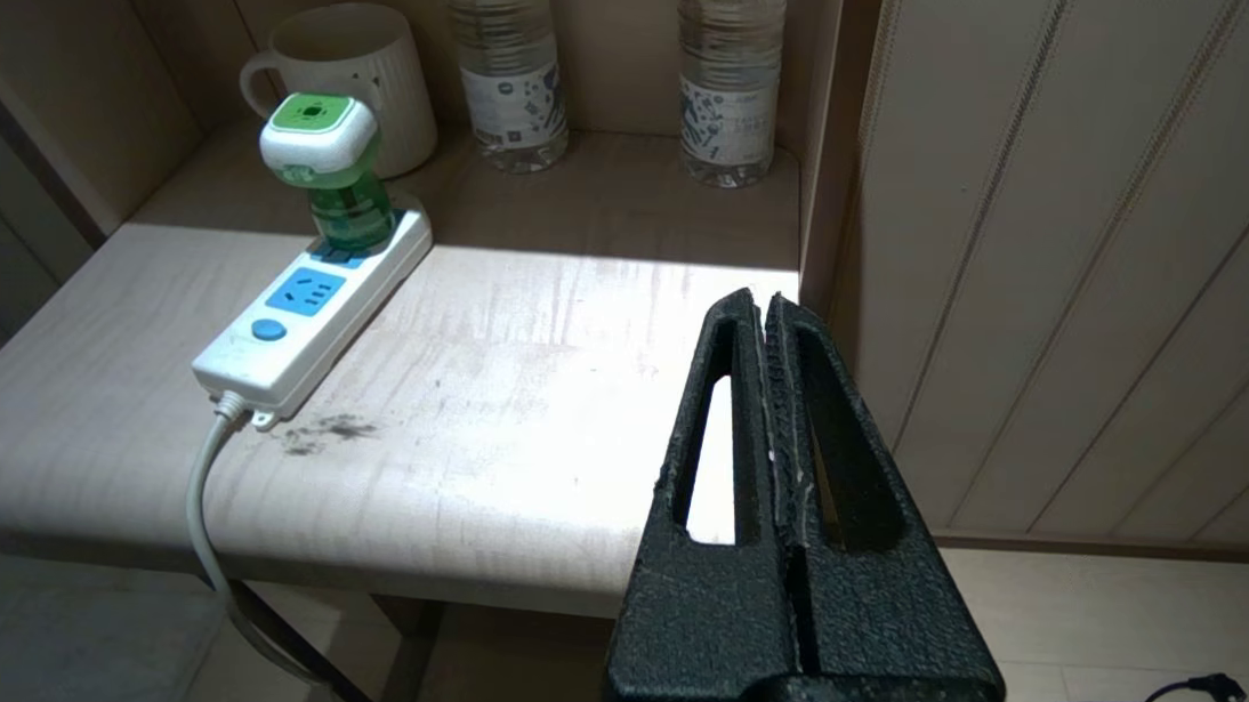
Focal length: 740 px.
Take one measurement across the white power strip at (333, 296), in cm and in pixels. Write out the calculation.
Physical size ~ 15.9 cm
Opposite edges: (237, 393), (420, 210)
Size in pixels = sqrt((420 - 237)**2 + (393 - 210)**2) = 259 px
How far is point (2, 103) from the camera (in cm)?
41.9
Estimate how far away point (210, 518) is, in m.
0.38
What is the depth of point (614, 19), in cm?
51.6
